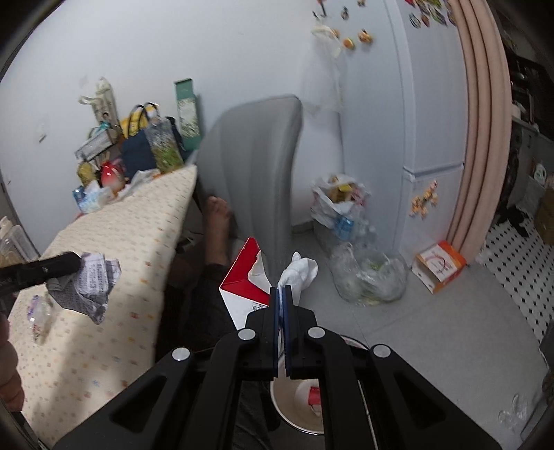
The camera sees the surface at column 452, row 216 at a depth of 0.869 metres.
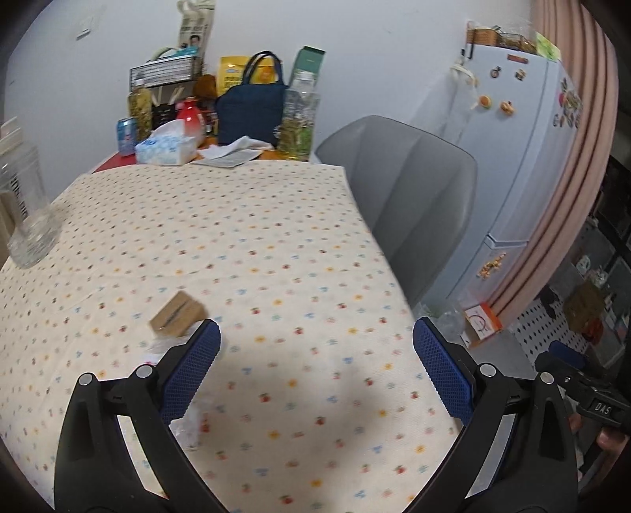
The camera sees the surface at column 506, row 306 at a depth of 1.097 metres.
